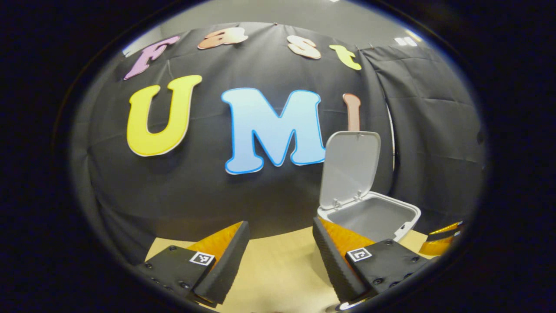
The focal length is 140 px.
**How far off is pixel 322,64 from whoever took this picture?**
Roughly 0.540 meters.

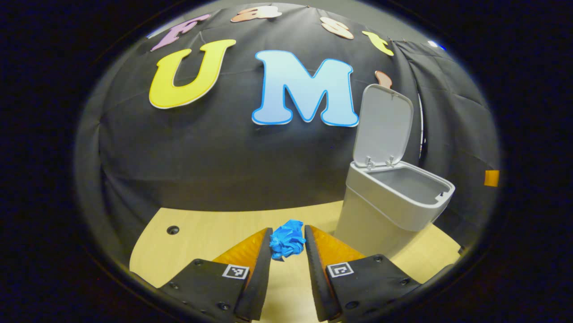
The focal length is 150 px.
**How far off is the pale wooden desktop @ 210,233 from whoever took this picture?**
Roughly 0.396 meters.

